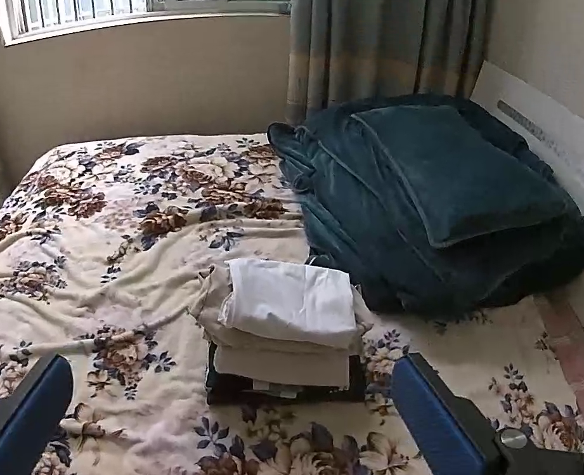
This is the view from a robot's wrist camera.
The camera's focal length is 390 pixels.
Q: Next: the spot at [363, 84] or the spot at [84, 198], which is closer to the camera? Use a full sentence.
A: Between the spot at [363, 84] and the spot at [84, 198], the one that comes first in depth is the spot at [84, 198].
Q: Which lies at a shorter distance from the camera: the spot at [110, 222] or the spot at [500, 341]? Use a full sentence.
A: Between the spot at [500, 341] and the spot at [110, 222], the nearer to the camera turns out to be the spot at [500, 341].
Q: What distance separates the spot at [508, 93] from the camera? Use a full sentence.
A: From the viewpoint of this photo, the spot at [508, 93] is 124.4 centimetres away.
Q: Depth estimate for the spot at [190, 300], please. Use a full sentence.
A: The camera sees the spot at [190, 300] at a depth of 81.8 centimetres.
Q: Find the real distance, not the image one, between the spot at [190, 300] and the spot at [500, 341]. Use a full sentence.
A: A straight line from the spot at [190, 300] to the spot at [500, 341] would be 73.1 centimetres long.
